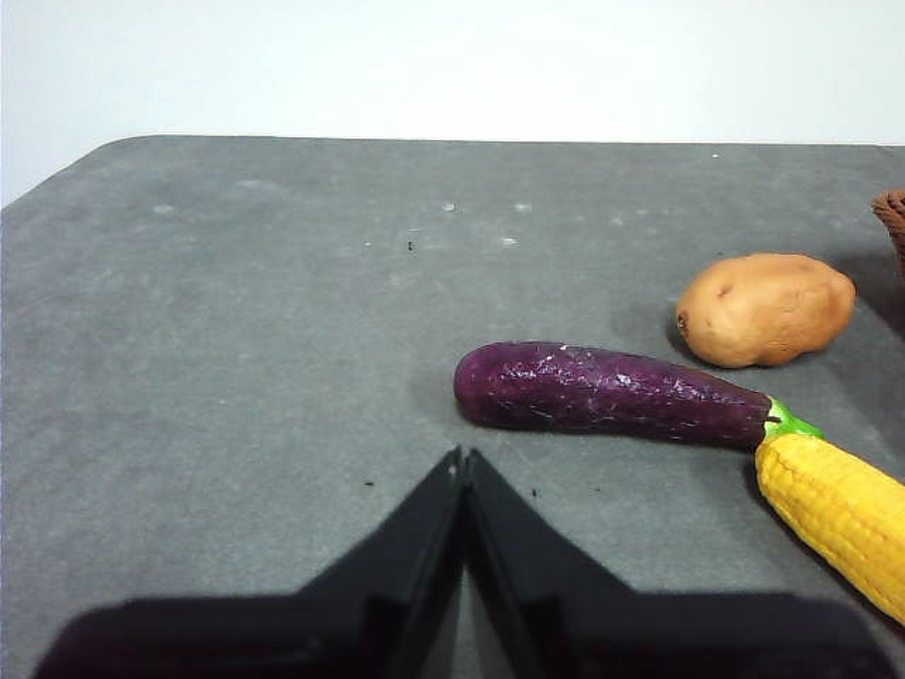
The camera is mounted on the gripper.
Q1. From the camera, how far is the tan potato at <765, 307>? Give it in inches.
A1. Approximately 13.4 inches.

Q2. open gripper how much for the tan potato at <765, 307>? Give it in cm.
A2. Approximately 6.4 centimetres.

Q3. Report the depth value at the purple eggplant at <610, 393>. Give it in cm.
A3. Approximately 29.6 centimetres.

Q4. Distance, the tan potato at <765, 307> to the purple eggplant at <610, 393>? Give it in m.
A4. Approximately 0.110 metres.

